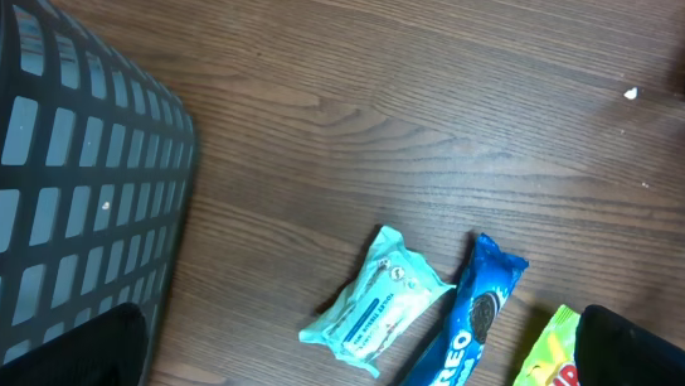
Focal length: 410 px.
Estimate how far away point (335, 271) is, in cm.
39.3
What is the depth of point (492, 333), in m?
0.388
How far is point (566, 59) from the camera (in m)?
0.382
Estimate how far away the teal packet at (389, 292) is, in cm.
35.8
